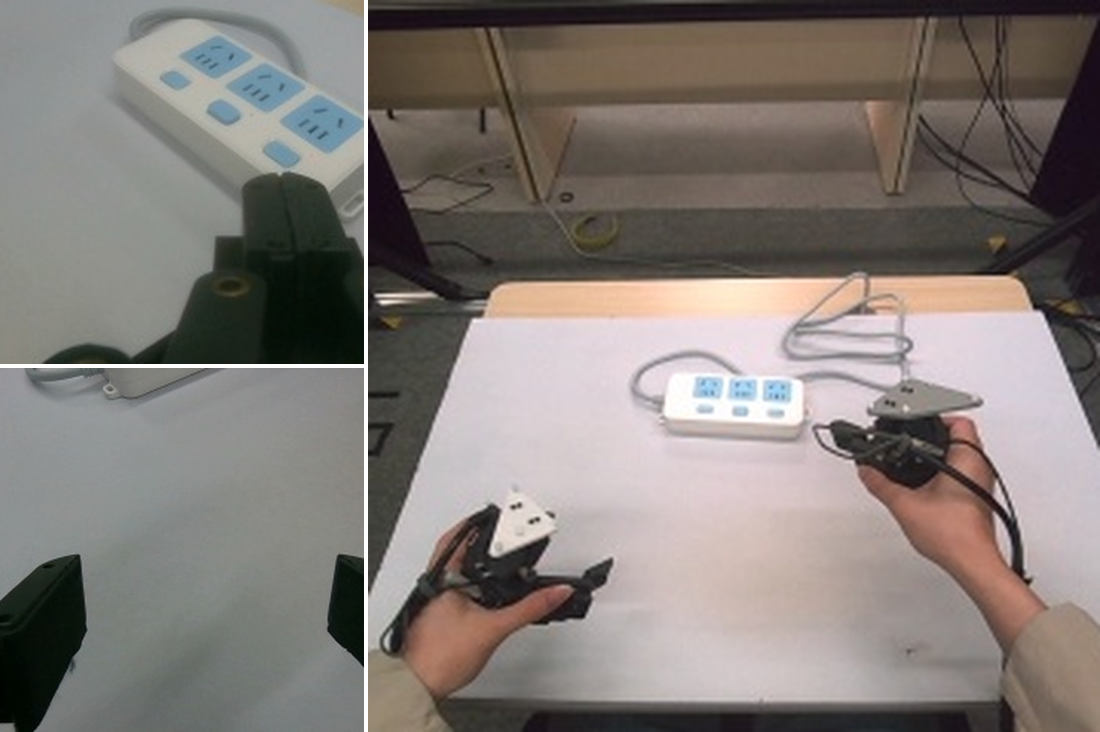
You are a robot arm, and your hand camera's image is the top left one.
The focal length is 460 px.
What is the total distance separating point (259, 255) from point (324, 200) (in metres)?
0.028

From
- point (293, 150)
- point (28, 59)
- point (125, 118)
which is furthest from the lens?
point (28, 59)

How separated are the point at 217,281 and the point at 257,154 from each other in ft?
0.523

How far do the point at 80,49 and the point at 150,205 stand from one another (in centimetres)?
16.2

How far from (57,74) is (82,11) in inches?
3.42

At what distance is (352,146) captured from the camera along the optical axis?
0.737 feet

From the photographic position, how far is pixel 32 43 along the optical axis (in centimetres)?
36.1

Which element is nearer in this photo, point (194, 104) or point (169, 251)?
point (169, 251)

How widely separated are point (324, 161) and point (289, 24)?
177mm

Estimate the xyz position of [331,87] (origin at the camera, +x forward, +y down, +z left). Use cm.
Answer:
(30.1, -6.5, -10.2)

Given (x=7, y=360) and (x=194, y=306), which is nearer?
(x=194, y=306)

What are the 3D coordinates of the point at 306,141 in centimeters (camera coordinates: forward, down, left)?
(23.0, -2.1, -6.4)

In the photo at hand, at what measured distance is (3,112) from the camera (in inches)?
12.16

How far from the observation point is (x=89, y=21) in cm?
37.7

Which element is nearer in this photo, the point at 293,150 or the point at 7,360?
the point at 7,360

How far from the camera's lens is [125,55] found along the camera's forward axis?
0.293 m

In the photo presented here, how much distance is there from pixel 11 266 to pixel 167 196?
0.273 feet

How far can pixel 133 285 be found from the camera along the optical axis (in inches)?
8.63

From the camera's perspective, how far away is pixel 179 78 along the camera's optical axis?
0.271m

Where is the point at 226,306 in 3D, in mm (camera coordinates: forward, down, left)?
(68, 18, -7)

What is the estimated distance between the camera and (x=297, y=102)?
9.84 inches

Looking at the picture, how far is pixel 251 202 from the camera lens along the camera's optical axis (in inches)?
4.03

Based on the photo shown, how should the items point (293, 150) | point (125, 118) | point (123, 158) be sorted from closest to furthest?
1. point (293, 150)
2. point (123, 158)
3. point (125, 118)
